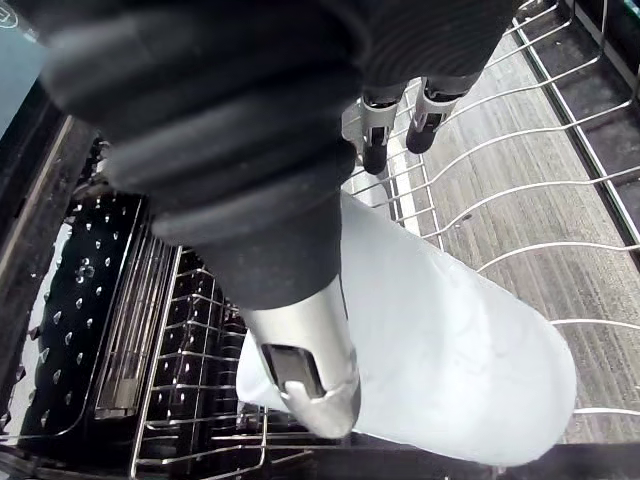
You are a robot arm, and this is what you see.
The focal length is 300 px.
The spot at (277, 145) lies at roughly 4.8cm from the camera.
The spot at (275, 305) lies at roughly 6.6cm from the camera.
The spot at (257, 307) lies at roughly 6.6cm from the camera.
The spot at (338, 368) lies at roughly 7.3cm from the camera.
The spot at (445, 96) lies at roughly 12.7cm from the camera.
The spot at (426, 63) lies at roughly 7.2cm from the camera.
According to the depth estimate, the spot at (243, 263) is 6.0cm from the camera.
